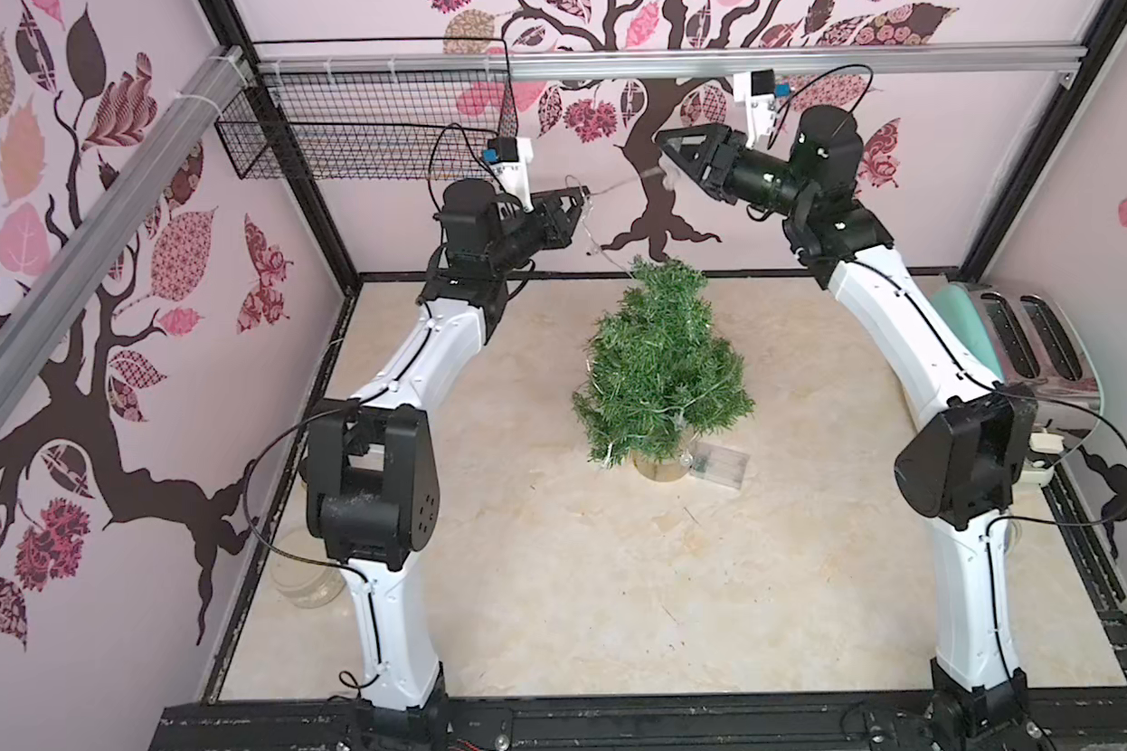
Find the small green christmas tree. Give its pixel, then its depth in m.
(656, 378), 0.748 m
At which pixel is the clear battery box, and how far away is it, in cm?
(718, 464), 98.2 cm
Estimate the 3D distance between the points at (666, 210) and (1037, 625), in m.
0.830
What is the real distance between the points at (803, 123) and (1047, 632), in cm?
71.8
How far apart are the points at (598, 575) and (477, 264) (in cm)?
45.3
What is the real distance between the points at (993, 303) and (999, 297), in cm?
1.2
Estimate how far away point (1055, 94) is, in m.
1.003
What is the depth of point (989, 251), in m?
1.218
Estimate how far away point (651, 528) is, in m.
0.923
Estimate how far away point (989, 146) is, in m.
1.113
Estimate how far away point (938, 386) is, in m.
0.569
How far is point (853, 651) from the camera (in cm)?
83.0
